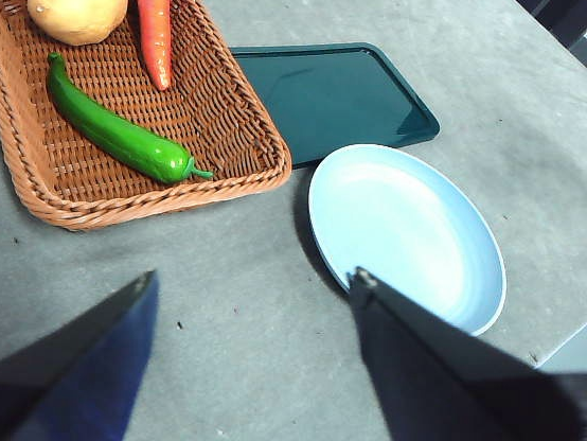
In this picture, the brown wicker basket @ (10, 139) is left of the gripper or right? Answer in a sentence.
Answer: Aligning the TCP with the brown wicker basket requires a shift to the left.
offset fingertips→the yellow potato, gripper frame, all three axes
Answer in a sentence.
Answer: The TCP reaches the yellow potato after a tool-frame translation of 14.4 cm left, 7.2 cm up and 31.2 cm forward.
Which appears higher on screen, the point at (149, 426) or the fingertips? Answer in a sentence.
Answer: The fingertips are higher in the frame.
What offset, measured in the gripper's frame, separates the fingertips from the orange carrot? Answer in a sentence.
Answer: For the jaws to reach the orange carrot, they need to travel 9.4 cm left, 6.7 cm up and 35.8 cm forward.
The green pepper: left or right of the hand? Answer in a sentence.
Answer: Relative to my fingers, the green pepper is on my left.
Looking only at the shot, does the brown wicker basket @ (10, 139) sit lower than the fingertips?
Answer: No.
